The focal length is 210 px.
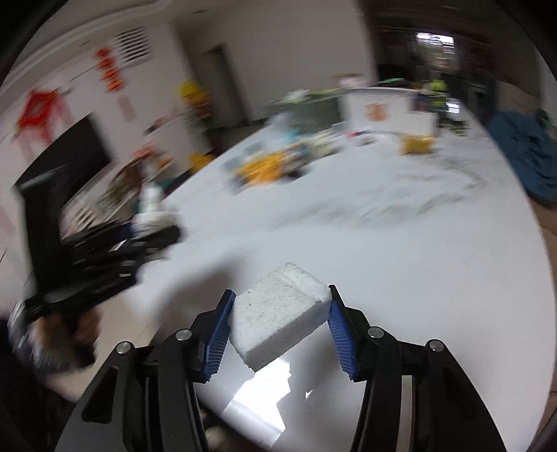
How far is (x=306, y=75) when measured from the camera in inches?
98.99

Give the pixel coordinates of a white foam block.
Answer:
(279, 320)

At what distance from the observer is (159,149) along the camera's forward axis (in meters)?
2.215

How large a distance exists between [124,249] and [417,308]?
25.7 centimetres

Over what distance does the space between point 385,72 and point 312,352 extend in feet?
11.332

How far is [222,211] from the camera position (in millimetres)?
364

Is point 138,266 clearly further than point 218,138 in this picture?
No

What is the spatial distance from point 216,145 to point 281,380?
3.095 metres

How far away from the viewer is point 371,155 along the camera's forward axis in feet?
1.225

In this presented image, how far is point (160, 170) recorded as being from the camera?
88.38 inches

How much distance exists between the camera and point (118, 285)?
11.7cm

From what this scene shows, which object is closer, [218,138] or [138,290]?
[138,290]

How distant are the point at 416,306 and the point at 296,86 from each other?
11.829 feet

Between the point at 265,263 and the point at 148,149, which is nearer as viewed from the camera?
the point at 265,263

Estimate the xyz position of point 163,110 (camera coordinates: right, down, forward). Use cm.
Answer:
(-149.9, -168.8, 207.0)

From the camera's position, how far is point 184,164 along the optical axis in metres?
2.557

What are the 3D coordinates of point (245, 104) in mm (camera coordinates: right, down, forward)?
(-652, -2581, 3424)

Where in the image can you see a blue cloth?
[526,146]

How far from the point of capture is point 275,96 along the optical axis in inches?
119.80

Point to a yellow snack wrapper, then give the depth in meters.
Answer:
(416, 144), 0.332 meters
